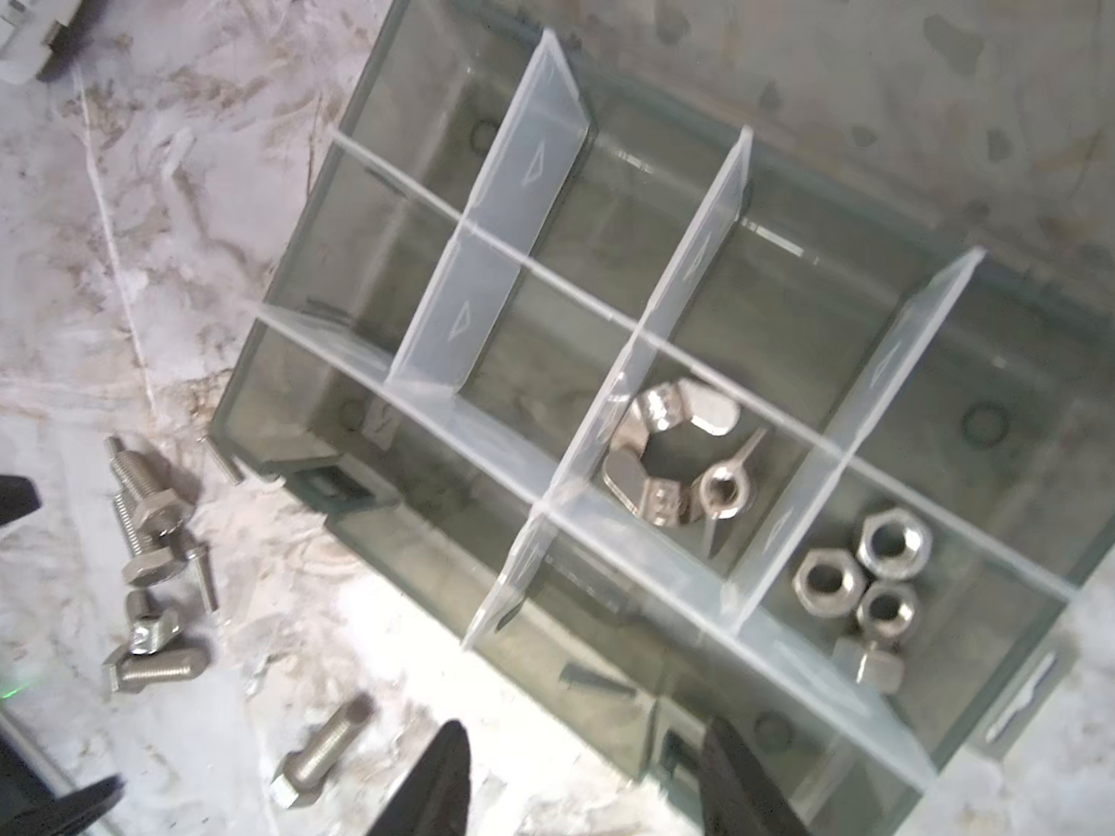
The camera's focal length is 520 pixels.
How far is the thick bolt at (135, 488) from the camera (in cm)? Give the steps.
True size ≈ 5.4 cm
Edge pixels: (109, 461), (175, 529)
Size in pixels = √((175 - 109)² + (529 - 461)²) = 95 px
Distance = focal length · true size / size in pixels = 520 · 5.4 / 95 = 29.6 cm
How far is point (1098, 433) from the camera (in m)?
0.185
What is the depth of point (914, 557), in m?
0.189
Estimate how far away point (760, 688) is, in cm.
21.8
